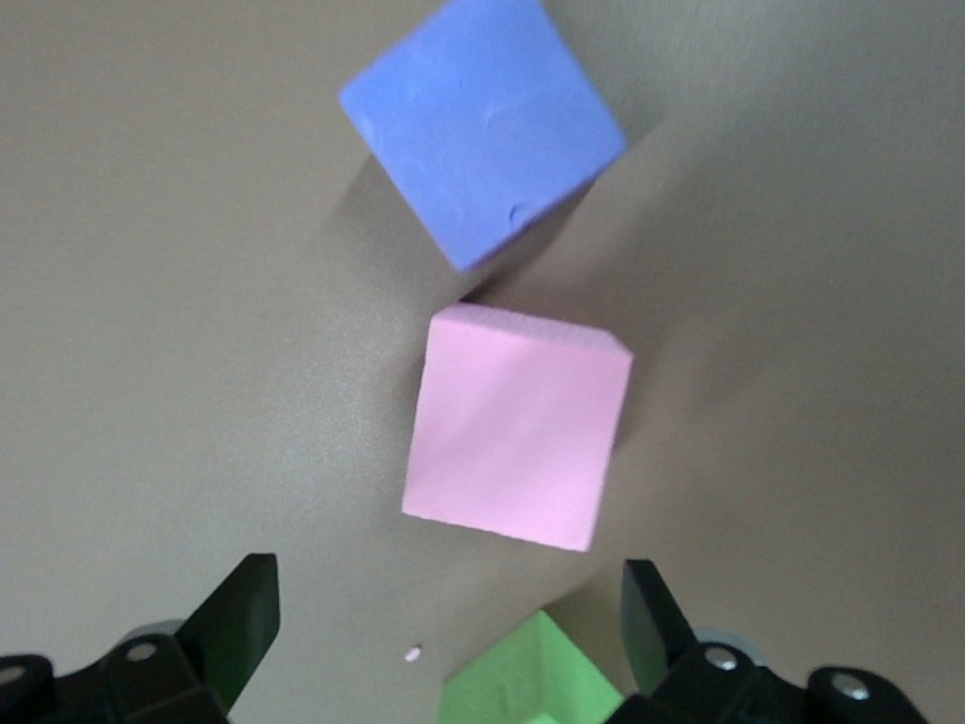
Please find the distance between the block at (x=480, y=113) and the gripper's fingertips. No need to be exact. approx. 0.13 meters
